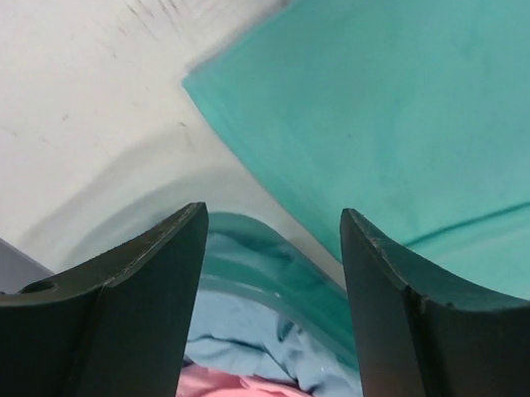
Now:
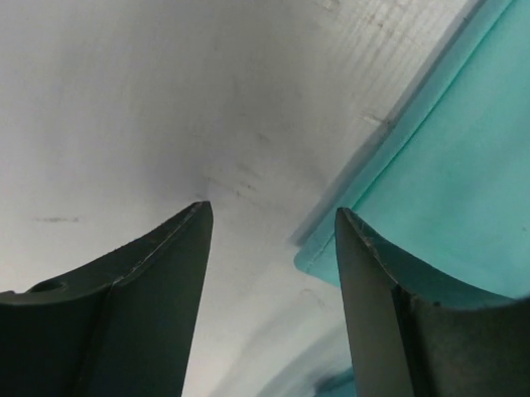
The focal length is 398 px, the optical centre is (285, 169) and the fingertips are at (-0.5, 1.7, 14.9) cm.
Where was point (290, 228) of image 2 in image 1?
[190, 55]
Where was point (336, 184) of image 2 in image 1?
[234, 34]
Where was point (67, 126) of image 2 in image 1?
out of view
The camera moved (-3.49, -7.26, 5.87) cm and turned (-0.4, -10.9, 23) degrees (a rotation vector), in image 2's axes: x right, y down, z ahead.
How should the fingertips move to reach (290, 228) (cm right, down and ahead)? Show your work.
In image 1: (190, 55)
Lens distortion: small
Corrected for the turn = (190, 55) rotated by (0.4, 10.9, -23) degrees = (230, 86)
Parallax in y = 86 - 228 = -142 px
Pixels from centre = 86 - 169 = -83 px
Depth = (focal length · move down - pixels from centre · move ahead) / parallax = (398 · (-7.26) - (-83) · 5.87) / (-142) = (-2889.48 - (-487.21)) / (-142) = -2402.27 / (-142) = 16.9 cm
Right of the camera = (x - centre x) · depth / focal length = (290 - 285) · 16.9 / 398 = 0.2 cm
Down from the camera = (y - centre y) · depth / focal length = (228 - 169) · 16.9 / 398 = 2.5 cm
From the fingertips = (right, down, depth) - fingertips = (0.2, 2.5, 16.9) - (-0.5, 1.7, 14.9) = (0.7, 0.8, 2.0) cm
Between the fingers? no
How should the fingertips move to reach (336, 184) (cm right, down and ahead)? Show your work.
In image 1: (234, 34)
Lens distortion: small
Corrected for the turn = (234, 34) rotated by (0.4, 10.9, -23) degrees = (260, 49)
Parallax in y = 49 - 184 = -135 px
Pixels from centre = 49 - 169 = -120 px
Depth = (focal length · move down - pixels from centre · move ahead) / parallax = (398 · (-7.26) - (-120) · 5.87) / (-135) = (-2889.48 - (-704.4)) / (-135) = -2185.08 / (-135) = 16.2 cm
Right of the camera = (x - centre x) · depth / focal length = (336 - 285) · 16.2 / 398 = 2.1 cm
Down from the camera = (y - centre y) · depth / focal length = (184 - 169) · 16.2 / 398 = 0.6 cm
From the fingertips = (right, down, depth) - fingertips = (2.1, 0.6, 16.2) - (-0.5, 1.7, 14.9) = (2.6, -1.1, 1.3) cm
Between the fingers? no
